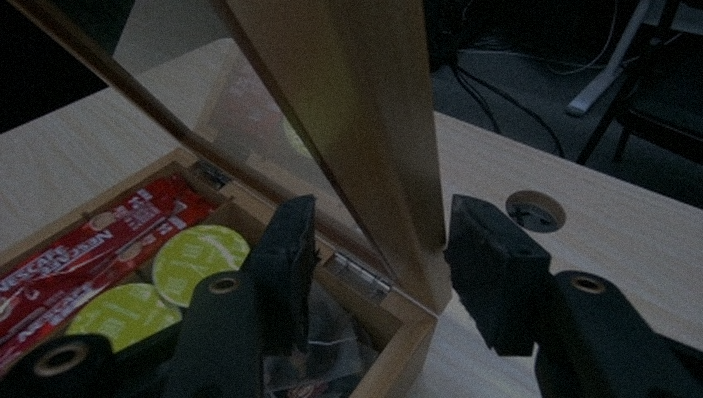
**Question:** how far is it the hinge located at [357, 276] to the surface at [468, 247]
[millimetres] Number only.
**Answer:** 120

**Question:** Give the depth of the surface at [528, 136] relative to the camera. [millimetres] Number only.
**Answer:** 1392

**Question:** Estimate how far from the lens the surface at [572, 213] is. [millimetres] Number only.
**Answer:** 315

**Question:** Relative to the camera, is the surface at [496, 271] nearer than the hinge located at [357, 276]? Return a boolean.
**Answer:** True

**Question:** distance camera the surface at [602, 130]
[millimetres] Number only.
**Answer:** 916

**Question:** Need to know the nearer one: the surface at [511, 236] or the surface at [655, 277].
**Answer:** surface at [511, 236]

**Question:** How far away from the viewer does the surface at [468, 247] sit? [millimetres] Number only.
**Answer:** 83

